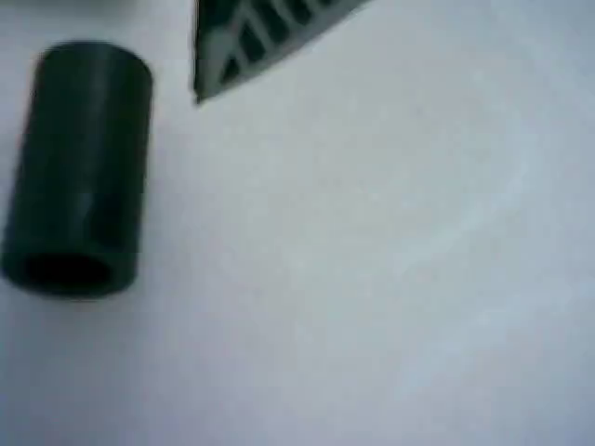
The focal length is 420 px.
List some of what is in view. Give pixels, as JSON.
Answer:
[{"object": "black sleeve", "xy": [80, 167]}]

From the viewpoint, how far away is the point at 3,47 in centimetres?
14.3
